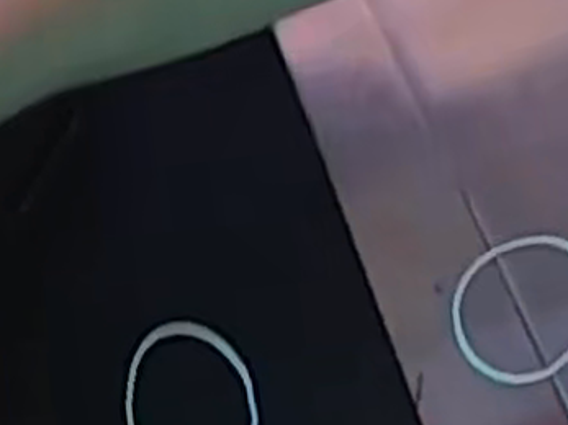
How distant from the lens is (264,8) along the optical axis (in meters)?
0.383

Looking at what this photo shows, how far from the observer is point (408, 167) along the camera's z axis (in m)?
0.573

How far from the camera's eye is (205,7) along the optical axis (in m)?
0.374

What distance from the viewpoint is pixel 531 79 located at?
0.561 meters

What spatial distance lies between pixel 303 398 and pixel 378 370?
3.2 centimetres

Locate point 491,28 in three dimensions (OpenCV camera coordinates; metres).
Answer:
(0.087, -0.078, 0.560)

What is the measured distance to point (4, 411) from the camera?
0.485 meters

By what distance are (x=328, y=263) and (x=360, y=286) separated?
1.6cm

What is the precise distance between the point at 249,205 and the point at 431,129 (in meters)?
0.118

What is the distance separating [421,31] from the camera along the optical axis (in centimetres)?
55.6

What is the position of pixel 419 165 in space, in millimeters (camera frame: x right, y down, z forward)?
(59, -20, 574)

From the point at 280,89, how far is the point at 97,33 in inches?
4.72

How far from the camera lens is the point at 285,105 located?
47.7 cm

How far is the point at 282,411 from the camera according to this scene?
0.498 metres

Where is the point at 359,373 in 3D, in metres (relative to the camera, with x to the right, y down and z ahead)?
(0.029, 0.064, 0.498)

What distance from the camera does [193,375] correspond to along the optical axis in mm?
441

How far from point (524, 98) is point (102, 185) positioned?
7.74 inches
